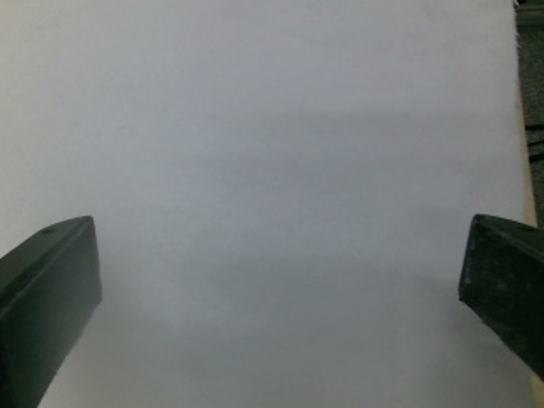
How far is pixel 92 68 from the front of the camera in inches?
7.48

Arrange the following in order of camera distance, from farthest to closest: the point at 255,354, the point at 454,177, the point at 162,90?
the point at 162,90
the point at 454,177
the point at 255,354

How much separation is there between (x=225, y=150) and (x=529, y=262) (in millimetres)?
109

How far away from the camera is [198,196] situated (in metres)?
0.142

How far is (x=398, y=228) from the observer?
128 mm

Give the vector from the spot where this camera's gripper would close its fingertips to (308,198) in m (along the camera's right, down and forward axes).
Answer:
(0.013, -0.011, 0.024)

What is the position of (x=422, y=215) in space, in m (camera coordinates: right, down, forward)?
(0.051, 0.004, 0.129)

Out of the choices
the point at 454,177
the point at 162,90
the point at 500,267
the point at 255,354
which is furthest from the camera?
the point at 162,90

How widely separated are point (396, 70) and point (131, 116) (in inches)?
4.75

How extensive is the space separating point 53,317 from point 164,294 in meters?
0.056

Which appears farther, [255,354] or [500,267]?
[255,354]

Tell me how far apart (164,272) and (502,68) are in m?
0.157

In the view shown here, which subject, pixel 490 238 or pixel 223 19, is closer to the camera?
pixel 490 238

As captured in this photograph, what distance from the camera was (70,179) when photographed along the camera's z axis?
154mm

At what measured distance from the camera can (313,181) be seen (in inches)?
5.53

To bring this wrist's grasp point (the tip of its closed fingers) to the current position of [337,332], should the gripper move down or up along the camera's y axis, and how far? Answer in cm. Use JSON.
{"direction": "down", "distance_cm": 3.0}

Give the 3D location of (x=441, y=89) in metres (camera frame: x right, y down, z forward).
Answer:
(0.068, -0.047, 0.155)

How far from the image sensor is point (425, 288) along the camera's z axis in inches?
4.63

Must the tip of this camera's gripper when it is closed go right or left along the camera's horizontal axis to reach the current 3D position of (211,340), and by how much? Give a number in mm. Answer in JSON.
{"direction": "left", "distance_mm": 19}

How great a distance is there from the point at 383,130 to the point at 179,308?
4.01 inches

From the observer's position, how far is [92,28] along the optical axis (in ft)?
0.687

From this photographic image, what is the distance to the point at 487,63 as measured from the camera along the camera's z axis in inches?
6.28

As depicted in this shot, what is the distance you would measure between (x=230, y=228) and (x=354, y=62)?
9.5 cm

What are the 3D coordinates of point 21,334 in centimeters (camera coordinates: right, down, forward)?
(-4.3, 2.2, 6.0)

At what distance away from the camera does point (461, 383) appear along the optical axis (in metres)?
0.104

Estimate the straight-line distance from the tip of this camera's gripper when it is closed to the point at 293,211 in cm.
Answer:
2.4

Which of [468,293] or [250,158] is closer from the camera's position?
[468,293]
